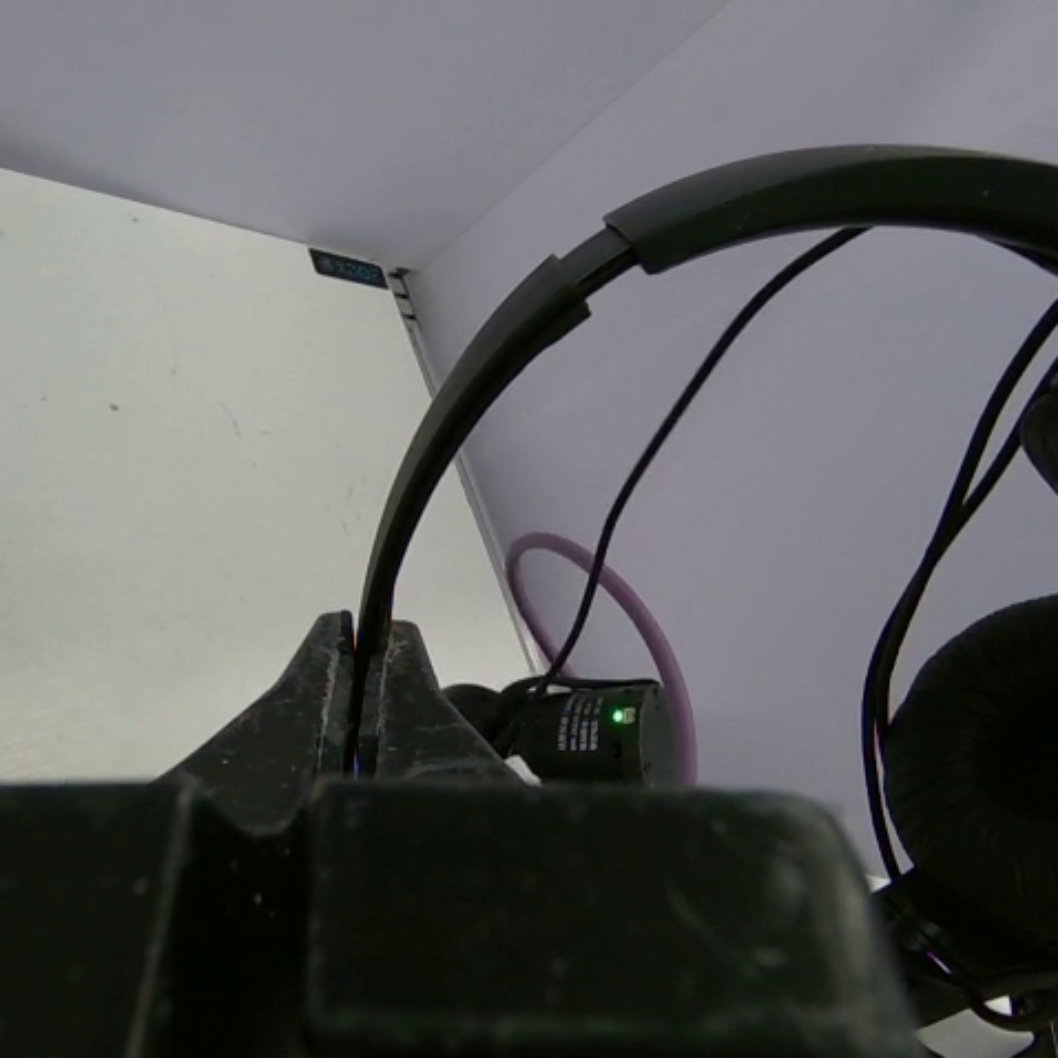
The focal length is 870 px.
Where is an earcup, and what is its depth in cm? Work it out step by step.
Position in the image: (1008, 735)
Edge pixels: (1005, 609), (1005, 930)
Size in pixels = 930 - 609 = 321 px
Physical size ≈ 5.7 cm
Depth = focal length × physical size / size in pixels = 870 × 5.7 / 321 = 15.4 cm
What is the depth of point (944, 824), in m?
0.157
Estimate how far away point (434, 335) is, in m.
1.054
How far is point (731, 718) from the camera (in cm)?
82.8
